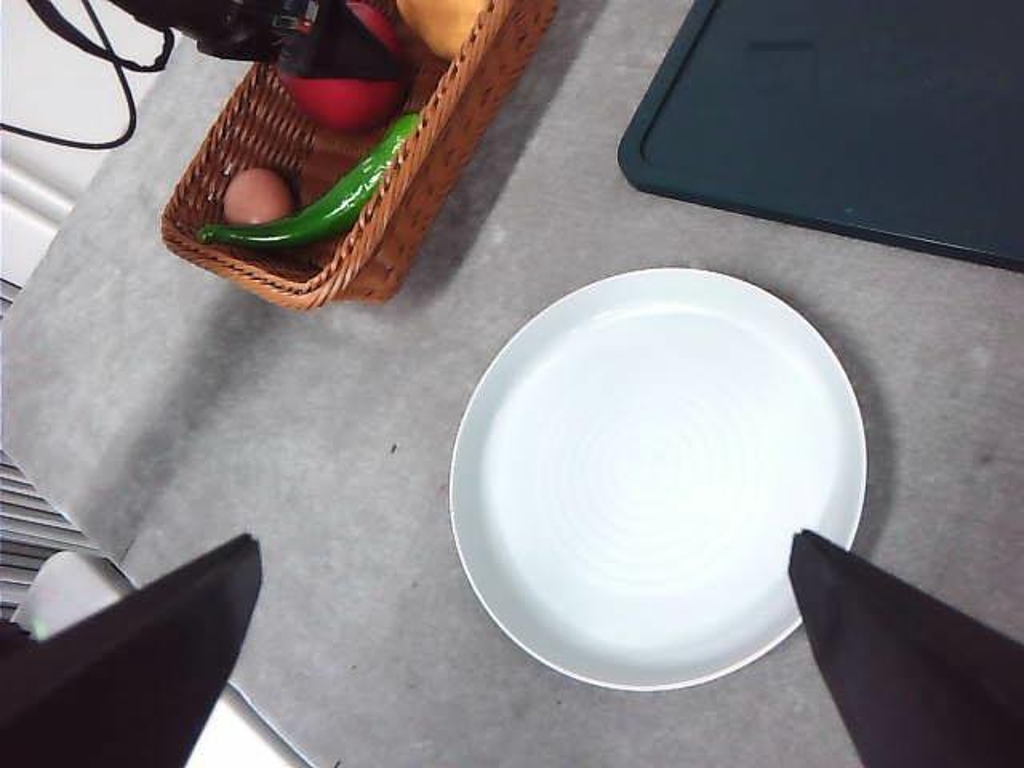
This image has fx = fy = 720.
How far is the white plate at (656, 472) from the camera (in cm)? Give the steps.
Real size ≈ 18.3 cm
Opposite edges: (534, 658), (776, 298)
Size in pixels = sqrt((776 - 534)^2 + (658 - 298)^2) = 434 px
Depth = focal length * real size / size in pixels = 720 * 18.3 / 434 = 30.4 cm
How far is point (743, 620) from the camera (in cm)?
27.8
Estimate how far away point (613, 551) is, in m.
0.316
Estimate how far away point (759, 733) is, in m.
0.270
